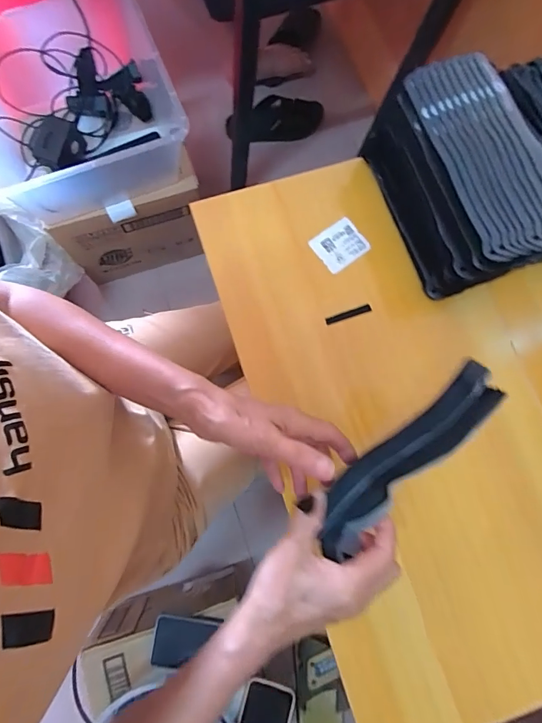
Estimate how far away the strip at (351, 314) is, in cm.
46.0
